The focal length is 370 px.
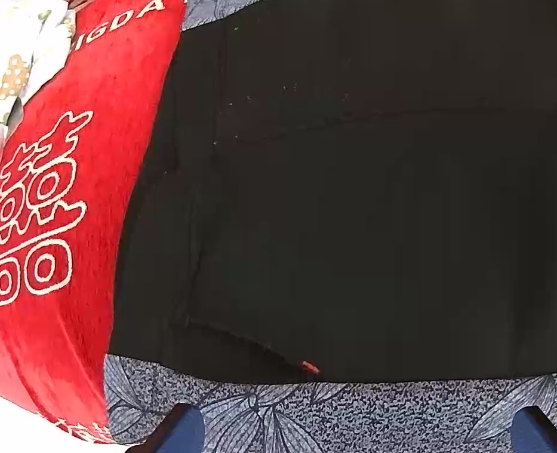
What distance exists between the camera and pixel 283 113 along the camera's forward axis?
0.21 m

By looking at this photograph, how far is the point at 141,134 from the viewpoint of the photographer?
27.2 cm

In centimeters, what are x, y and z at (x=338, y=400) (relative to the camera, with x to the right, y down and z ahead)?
(2.6, 7.9, 15.4)

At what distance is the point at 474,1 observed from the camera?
18.3 centimetres

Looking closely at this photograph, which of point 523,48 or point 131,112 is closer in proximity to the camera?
point 523,48

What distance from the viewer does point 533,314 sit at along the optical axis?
0.428ft

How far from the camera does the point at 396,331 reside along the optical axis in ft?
0.50

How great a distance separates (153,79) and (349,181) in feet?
0.69

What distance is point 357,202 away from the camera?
0.576 ft

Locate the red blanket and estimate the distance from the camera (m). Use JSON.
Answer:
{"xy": [54, 335], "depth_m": 0.264}

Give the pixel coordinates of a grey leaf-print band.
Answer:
(382,418)

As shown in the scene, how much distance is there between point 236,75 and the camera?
0.787ft

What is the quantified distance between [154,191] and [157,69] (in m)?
0.13

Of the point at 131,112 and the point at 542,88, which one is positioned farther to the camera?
the point at 131,112

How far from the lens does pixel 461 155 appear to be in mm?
161

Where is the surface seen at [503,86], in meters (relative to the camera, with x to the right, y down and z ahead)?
(0.115, -0.083, 0.163)

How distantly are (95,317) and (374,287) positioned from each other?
20.9cm

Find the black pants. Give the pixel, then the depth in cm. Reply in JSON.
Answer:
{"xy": [442, 203], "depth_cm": 15.8}

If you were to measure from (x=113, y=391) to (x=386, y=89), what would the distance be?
0.23m

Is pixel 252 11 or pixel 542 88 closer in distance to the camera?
pixel 542 88
